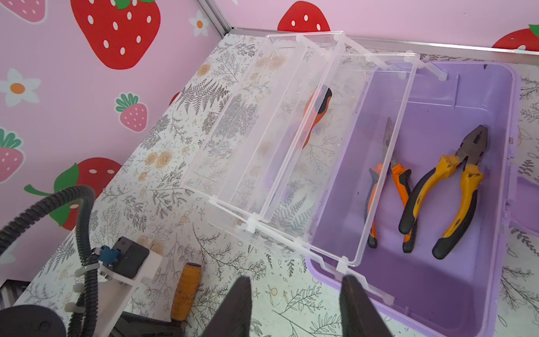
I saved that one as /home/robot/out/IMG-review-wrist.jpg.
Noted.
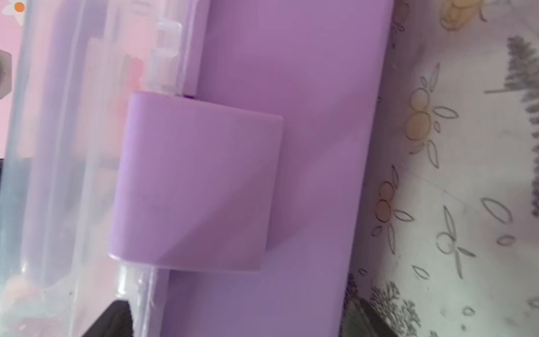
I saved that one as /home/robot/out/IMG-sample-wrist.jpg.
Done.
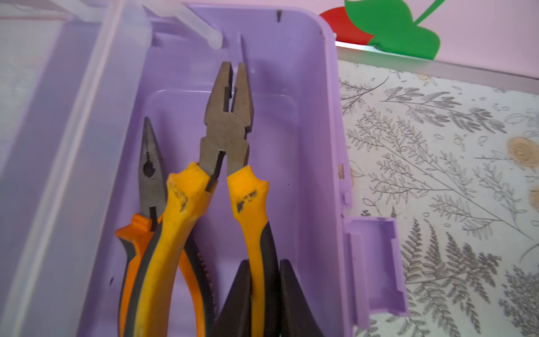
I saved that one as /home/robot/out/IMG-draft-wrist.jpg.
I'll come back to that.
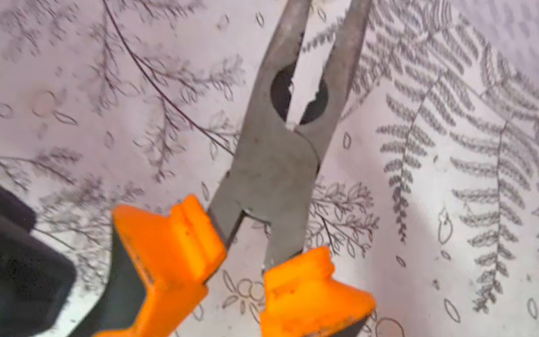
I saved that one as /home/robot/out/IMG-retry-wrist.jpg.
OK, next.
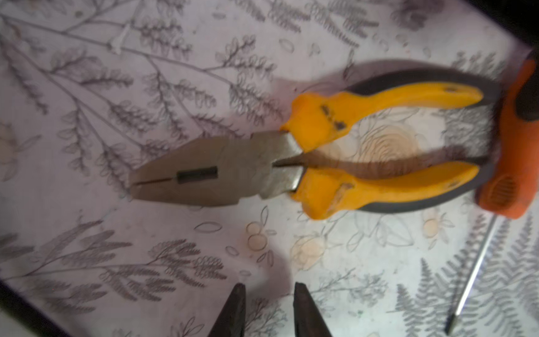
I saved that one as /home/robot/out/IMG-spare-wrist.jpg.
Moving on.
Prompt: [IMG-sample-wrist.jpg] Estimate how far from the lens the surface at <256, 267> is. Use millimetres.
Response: 105 mm.

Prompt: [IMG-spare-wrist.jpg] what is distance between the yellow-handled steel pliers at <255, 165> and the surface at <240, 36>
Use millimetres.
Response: 52 mm.

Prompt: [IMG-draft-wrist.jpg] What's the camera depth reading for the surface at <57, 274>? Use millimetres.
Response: 76 mm.

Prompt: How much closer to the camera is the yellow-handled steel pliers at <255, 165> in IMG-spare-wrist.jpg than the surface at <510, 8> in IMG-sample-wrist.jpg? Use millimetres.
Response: 30 mm.

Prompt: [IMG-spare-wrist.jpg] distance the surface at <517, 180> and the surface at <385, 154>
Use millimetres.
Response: 67 mm.

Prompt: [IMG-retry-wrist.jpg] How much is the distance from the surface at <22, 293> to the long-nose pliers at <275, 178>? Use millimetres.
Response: 53 mm.

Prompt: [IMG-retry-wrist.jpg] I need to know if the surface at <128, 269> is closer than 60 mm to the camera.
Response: No.

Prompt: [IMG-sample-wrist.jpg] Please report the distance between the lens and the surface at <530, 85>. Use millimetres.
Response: 100 mm.

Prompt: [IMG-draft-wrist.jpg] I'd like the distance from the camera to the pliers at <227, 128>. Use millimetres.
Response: 102 mm.

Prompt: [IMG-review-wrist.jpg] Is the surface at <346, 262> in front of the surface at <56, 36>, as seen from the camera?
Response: Yes.

